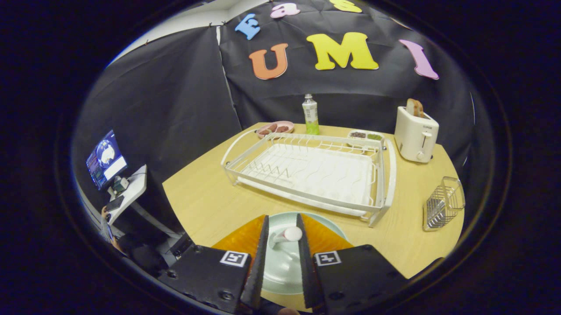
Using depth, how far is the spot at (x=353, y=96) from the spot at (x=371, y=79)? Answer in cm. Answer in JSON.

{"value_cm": 16.5}

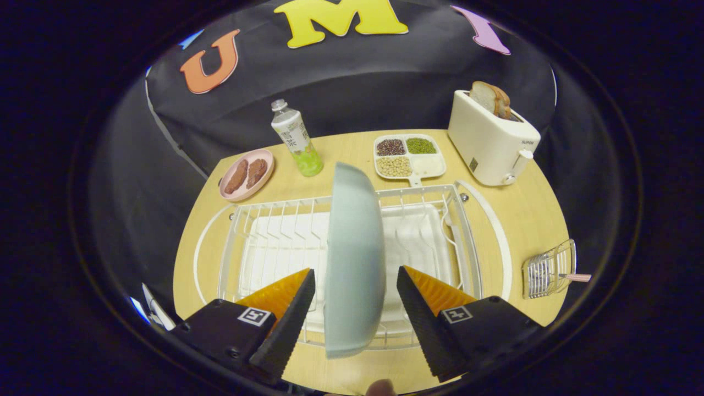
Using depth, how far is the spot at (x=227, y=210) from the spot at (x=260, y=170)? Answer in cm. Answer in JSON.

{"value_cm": 17.1}

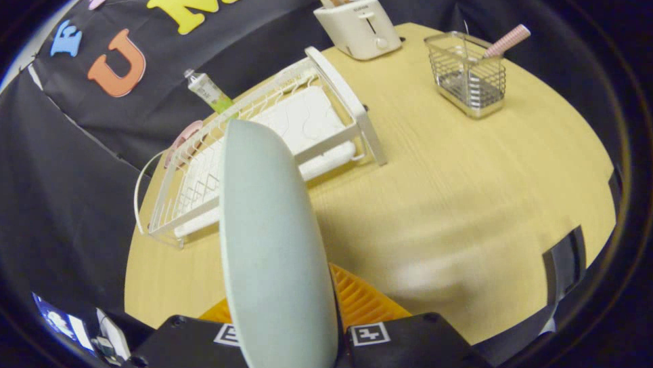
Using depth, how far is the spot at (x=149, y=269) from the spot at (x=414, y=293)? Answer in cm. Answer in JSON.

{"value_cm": 59.2}

